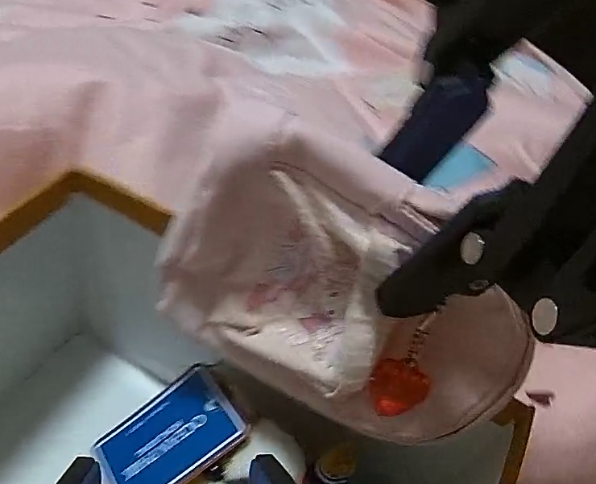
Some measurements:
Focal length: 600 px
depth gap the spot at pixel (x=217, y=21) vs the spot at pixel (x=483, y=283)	44.6 cm.
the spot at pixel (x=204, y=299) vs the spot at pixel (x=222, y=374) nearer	The spot at pixel (x=204, y=299).
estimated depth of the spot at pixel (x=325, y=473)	22.3 cm.
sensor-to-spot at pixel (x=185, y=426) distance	22.2 cm.
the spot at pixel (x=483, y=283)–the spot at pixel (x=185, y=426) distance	13.8 cm.
